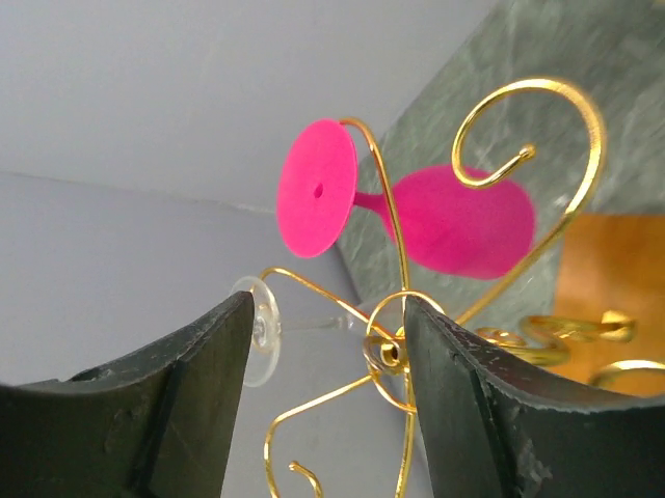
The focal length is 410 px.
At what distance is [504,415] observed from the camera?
70mm

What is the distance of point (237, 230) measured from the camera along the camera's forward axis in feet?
2.146

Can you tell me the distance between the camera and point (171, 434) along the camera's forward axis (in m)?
0.084

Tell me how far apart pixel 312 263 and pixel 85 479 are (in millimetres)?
656

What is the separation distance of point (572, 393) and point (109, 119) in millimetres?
549

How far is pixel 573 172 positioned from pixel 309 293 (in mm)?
404

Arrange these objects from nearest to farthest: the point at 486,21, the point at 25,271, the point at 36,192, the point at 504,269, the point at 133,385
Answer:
the point at 133,385
the point at 504,269
the point at 25,271
the point at 36,192
the point at 486,21

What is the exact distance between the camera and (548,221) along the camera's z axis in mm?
455

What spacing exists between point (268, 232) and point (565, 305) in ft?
1.491

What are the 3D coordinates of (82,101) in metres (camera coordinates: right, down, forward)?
(-0.282, -0.171, 0.455)

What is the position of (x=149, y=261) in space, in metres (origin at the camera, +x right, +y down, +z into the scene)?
(-0.237, 0.013, 0.527)

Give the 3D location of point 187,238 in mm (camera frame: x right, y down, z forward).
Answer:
(-208, -20, 588)

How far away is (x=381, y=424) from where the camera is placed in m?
0.584

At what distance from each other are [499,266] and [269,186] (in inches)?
18.33

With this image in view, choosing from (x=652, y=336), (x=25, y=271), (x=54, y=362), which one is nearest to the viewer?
(x=652, y=336)

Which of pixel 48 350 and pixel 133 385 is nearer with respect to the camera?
pixel 133 385

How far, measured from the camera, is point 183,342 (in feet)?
0.337

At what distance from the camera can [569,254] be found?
416 millimetres

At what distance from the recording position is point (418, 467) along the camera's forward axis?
1.868 ft

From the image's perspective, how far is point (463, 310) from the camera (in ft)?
1.725

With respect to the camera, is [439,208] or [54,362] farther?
[54,362]

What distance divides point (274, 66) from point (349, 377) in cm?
43.9
